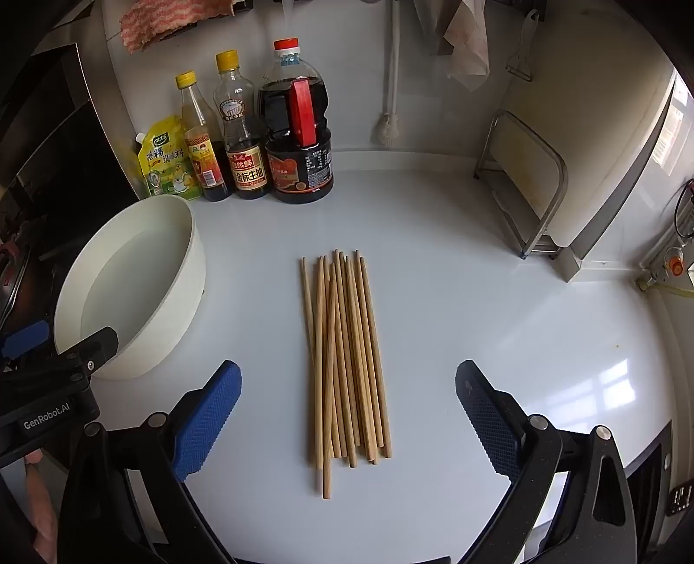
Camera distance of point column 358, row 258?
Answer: About 13.3 inches.
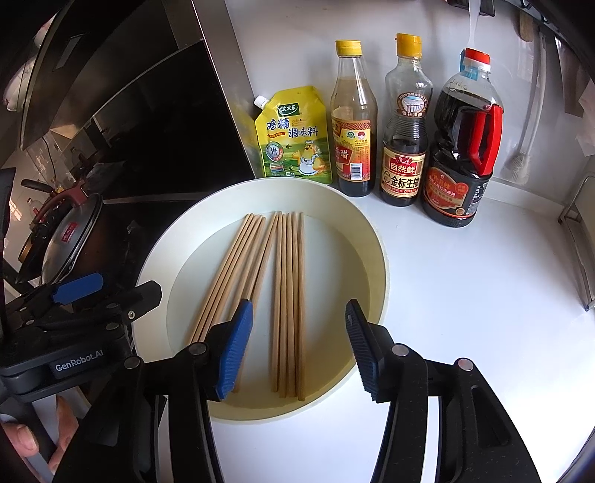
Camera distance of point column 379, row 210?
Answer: About 13.3 inches.
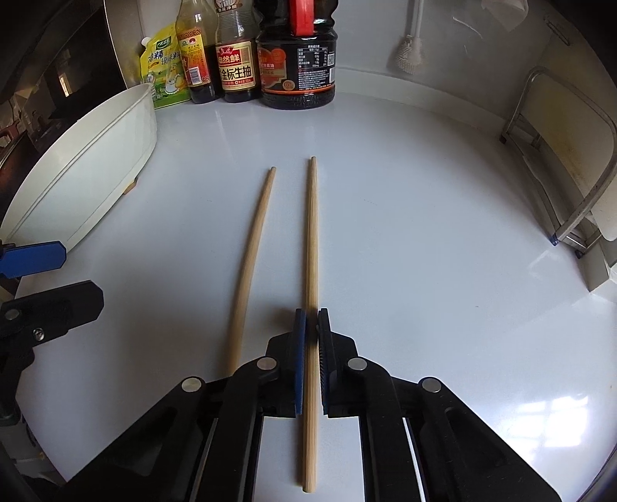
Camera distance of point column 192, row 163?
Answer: About 8.0 inches.
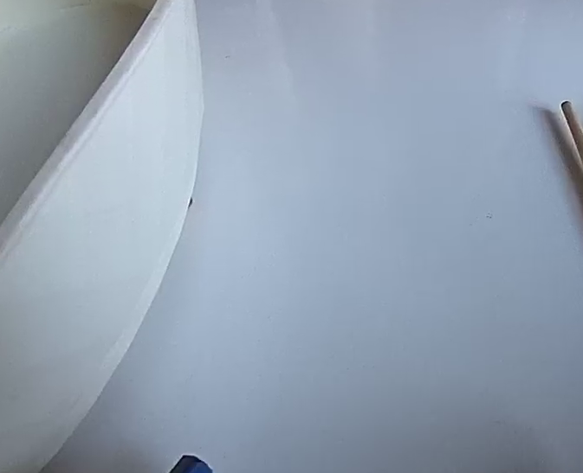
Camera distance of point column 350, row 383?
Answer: About 5.6 inches.
